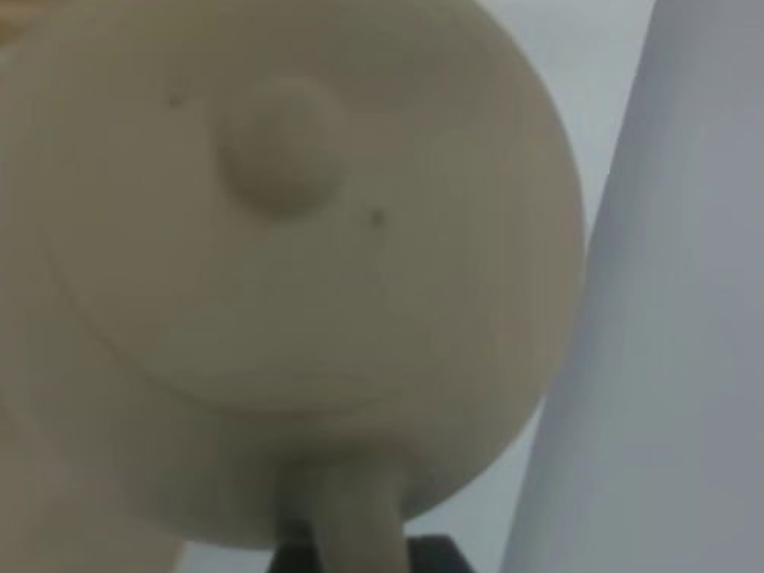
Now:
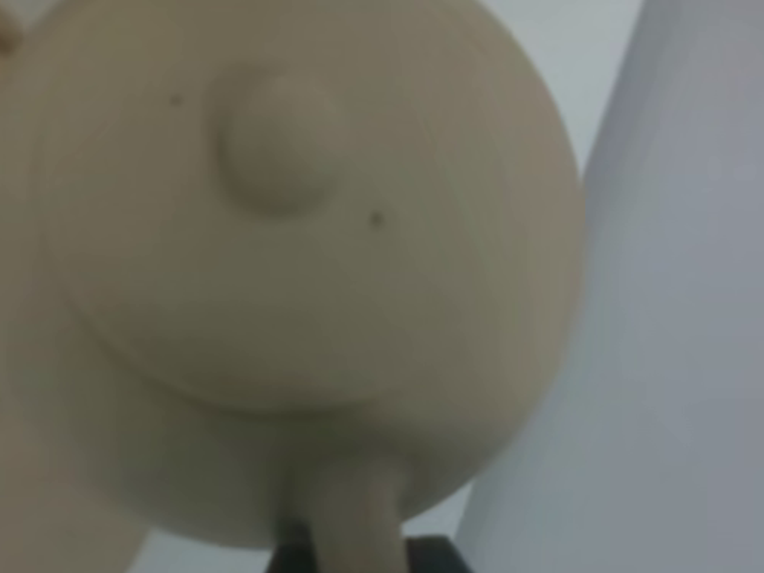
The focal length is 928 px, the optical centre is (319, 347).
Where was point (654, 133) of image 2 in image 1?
[676, 148]
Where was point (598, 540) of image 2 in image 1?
[650, 557]
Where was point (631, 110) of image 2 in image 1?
[652, 128]
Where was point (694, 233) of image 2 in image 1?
[723, 243]
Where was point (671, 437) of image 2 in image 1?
[716, 449]
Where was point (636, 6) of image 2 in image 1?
[648, 27]
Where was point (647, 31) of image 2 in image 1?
[661, 50]
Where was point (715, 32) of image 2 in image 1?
[728, 46]
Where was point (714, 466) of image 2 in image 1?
[761, 476]
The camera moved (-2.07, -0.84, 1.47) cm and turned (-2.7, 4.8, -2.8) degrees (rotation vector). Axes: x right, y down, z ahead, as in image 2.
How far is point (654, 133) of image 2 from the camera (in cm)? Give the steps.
Match in image 1: (676, 148)
Lens distortion: small
With the camera's turn undone = (676, 148) rotated by (2.7, -4.8, 2.8) degrees = (603, 124)
Disparity in x = 603 - 654 = -51 px
Pixels from centre = 603 - 319 = 284 px
Depth = (focal length × move right - pixels from centre × move ahead) / disparity = (928 × (-2.07) - 284 × 1.47) / (-51) = (-1920.96 - 417.48) / (-51) = -2338.44 / (-51) = 45.9 cm
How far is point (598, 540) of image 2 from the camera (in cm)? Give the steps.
Match in image 1: (650, 557)
Lens distortion: small
With the camera's turn undone = (650, 557) rotated by (2.7, -4.8, 2.8) degrees = (553, 520)
Disparity in x = 553 - 598 = -45 px
Pixels from centre = 553 - 319 = 234 px
Depth = (focal length × move right - pixels from centre × move ahead) / disparity = (928 × (-2.07) - 234 × 1.47) / (-45) = (-1920.96 - 343.98) / (-45) = -2264.94 / (-45) = 50.3 cm
